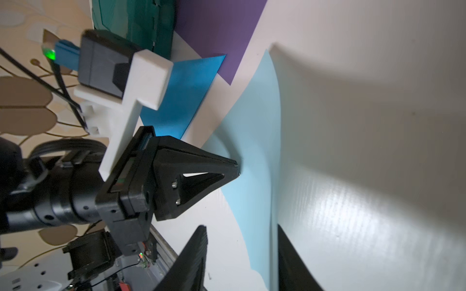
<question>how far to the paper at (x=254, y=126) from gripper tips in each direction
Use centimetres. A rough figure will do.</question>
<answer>2 centimeters right, then 3 centimeters up, then 8 centimeters forward</answer>
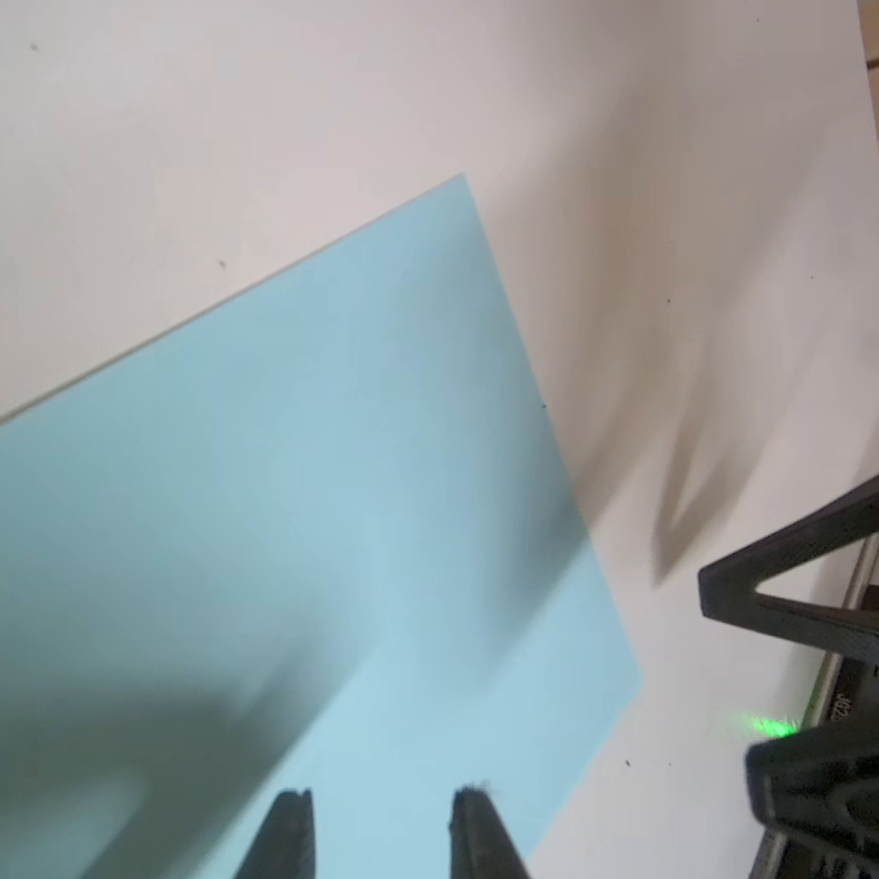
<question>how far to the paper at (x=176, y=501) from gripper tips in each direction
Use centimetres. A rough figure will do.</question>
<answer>3 centimeters left, then 4 centimeters up, then 2 centimeters forward</answer>
